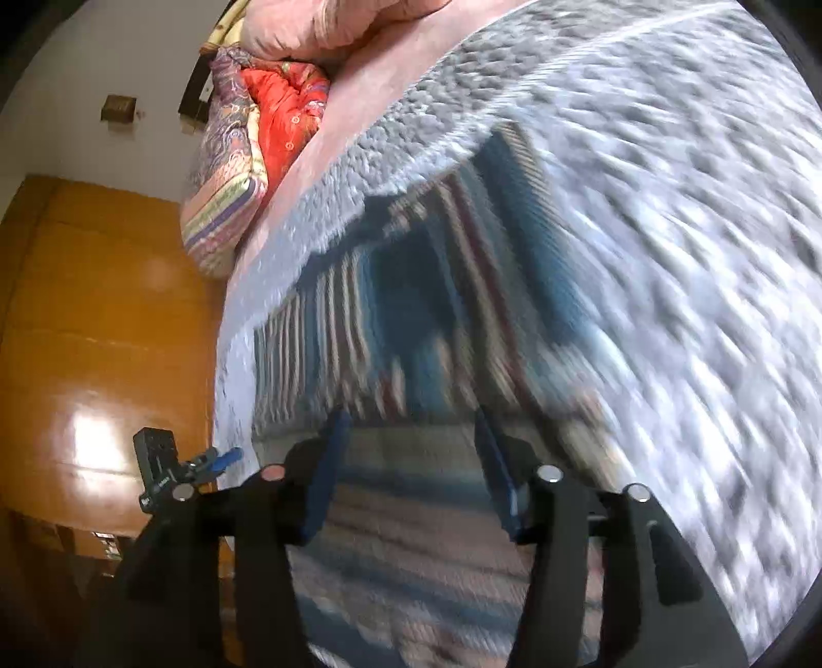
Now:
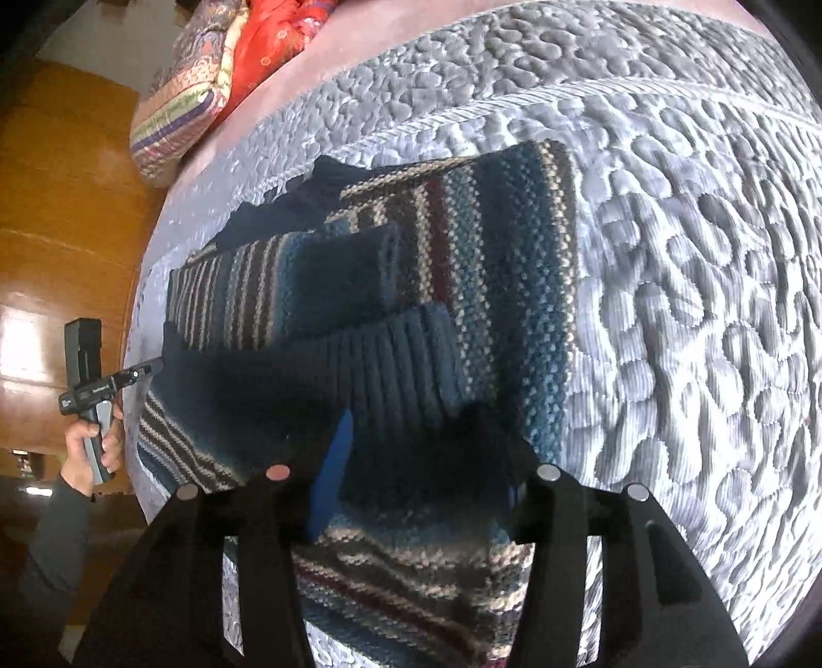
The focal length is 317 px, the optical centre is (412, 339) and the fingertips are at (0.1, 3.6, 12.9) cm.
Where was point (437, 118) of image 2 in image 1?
[441, 143]
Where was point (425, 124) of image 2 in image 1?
[435, 151]
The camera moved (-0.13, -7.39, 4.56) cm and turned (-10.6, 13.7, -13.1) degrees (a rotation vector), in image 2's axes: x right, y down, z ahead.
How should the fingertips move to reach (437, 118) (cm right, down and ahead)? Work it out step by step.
In image 1: (441, 143)
Lens distortion: large, but it has little effect on this depth
Without the rotation = (441, 143) rotated by (10.6, -13.7, 13.1) degrees = (421, 59)
Parallax in y = 59 - 118 = -59 px
Pixels from centre = 59 - 339 = -280 px
Depth = (focal length * move down - pixels from centre * move ahead) / parallax = (317 * (-7.39) - (-280) * 4.56) / (-59) = (-2342.63 - (-1276.8)) / (-59) = -1065.83 / (-59) = 18.1 cm
Right of the camera ≈ 1.7 cm
Down from the camera ≈ -15.4 cm
Offset = (right, down, depth) - fingertips = (1.7, -15.4, 18.1) - (0.1, 3.6, 12.9) = (1.6, -19.0, 5.2) cm
Between the fingers? no
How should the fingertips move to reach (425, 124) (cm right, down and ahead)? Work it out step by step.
In image 1: (435, 151)
Lens distortion: large, but it has little effect on this depth
Without the rotation = (435, 151) rotated by (10.6, -13.7, 13.1) degrees = (413, 66)
Parallax in y = 66 - 124 = -58 px
Pixels from centre = 66 - 339 = -273 px
Depth = (focal length * move down - pixels from centre * move ahead) / parallax = (317 * (-7.39) - (-273) * 4.56) / (-58) = (-2342.63 - (-1244.88)) / (-58) = -1097.75 / (-58) = 18.9 cm
Right of the camera ≈ 0.9 cm
Down from the camera ≈ -15.4 cm
Offset = (right, down, depth) - fingertips = (0.9, -15.4, 18.9) - (0.1, 3.6, 12.9) = (0.8, -19.0, 6.0) cm
Between the fingers? no
